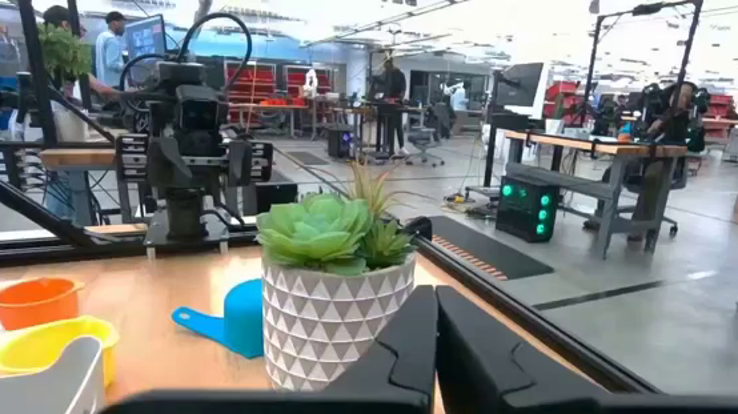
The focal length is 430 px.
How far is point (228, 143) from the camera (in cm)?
55.2
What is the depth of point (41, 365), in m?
0.37
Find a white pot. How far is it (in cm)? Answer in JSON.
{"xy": [328, 312], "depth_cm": 31.5}
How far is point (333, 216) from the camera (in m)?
0.34
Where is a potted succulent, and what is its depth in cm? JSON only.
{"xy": [337, 258], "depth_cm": 31.6}
